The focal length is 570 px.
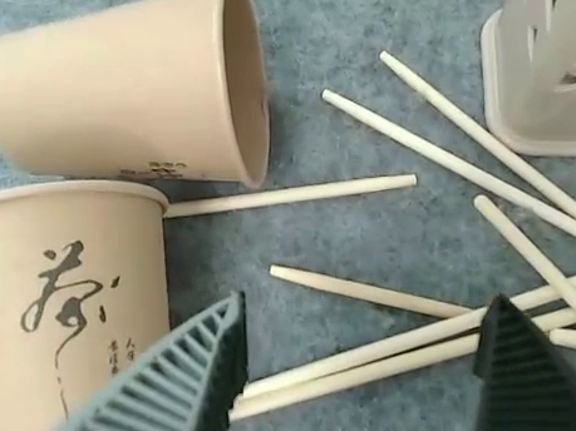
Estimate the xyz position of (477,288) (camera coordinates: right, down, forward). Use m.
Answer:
(0.067, 0.026, 0.199)

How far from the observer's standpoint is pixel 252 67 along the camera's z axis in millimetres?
203

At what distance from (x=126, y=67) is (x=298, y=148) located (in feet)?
0.245

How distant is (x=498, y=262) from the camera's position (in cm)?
20.1

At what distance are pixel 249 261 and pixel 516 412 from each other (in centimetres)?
13.2

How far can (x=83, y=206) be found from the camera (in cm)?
15.2

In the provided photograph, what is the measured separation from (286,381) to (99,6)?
0.176m

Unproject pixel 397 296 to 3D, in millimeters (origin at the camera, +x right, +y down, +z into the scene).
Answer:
(38, 28, 197)

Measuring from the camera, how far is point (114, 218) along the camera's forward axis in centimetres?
15.8

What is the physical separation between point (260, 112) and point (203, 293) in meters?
0.070

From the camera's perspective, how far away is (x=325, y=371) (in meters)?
0.192

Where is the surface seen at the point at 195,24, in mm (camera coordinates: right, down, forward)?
(-26, -54, 161)

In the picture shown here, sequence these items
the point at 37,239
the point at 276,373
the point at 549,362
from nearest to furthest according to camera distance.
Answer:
the point at 549,362 → the point at 37,239 → the point at 276,373

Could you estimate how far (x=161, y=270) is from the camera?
174 millimetres

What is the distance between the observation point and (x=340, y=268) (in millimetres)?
205

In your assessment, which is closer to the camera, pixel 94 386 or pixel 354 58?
pixel 94 386

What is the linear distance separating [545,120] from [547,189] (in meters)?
0.025

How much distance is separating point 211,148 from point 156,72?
2.7cm

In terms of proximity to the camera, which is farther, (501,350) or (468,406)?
(468,406)

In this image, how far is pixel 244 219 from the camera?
0.213 metres

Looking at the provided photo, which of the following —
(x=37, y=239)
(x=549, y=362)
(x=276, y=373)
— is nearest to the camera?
(x=549, y=362)

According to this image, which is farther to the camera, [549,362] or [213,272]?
[213,272]

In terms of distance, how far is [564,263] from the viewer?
0.198m
